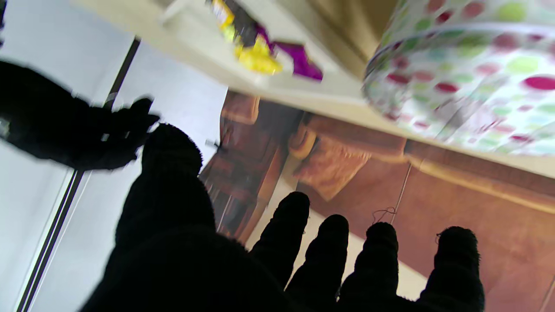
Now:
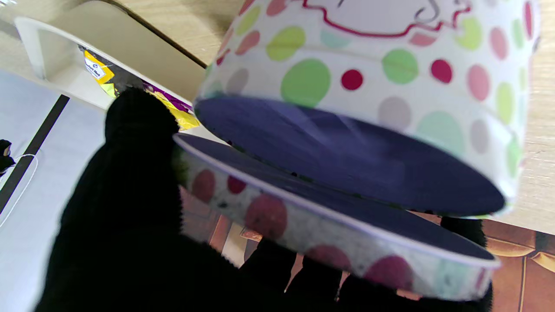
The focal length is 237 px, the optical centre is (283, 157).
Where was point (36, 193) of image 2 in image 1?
hidden
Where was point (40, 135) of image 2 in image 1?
[118, 77]
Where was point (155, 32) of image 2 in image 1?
out of view
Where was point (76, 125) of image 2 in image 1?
[146, 70]
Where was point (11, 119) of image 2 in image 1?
[96, 62]
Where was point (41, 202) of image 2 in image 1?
hidden
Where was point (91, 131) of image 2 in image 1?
[158, 76]
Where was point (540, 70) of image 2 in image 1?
out of view
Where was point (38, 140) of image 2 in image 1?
[117, 82]
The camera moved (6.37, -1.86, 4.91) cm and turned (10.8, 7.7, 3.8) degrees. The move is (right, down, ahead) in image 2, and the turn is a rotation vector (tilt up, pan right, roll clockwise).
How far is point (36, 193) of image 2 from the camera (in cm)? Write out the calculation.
Match in image 1: hidden, so can't triangulate
Depth by eye ≈ 79.9 cm
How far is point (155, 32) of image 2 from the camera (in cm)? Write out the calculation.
Match in image 1: out of view, so can't triangulate
Depth by eye ≈ 18.5 cm
